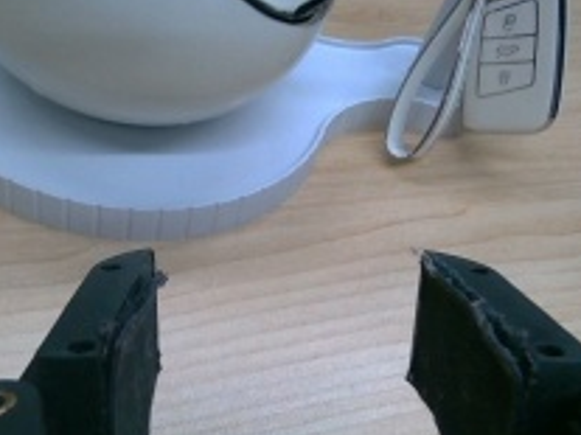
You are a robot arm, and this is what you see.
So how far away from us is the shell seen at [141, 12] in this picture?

It's 0.166 m away.

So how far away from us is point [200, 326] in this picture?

It's 0.191 m away.

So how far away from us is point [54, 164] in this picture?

It's 0.204 m away.

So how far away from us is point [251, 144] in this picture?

It's 0.239 m away.

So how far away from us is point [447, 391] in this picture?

It's 0.092 m away.

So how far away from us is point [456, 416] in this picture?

It's 0.089 m away.

